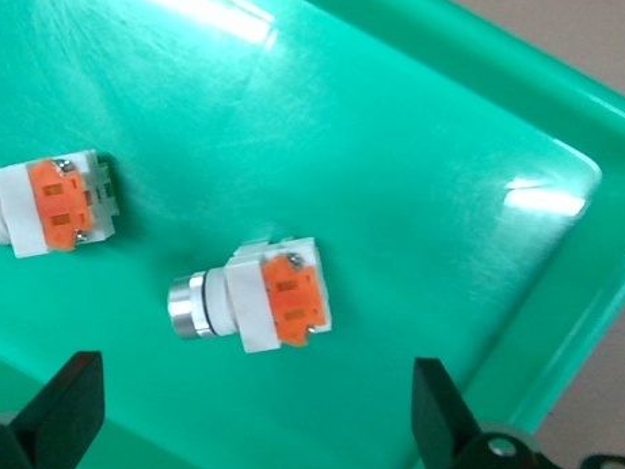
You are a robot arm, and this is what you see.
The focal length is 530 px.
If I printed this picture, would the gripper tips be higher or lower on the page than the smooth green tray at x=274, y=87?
Lower.
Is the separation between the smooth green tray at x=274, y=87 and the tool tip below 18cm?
Yes.
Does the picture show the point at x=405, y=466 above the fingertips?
No.
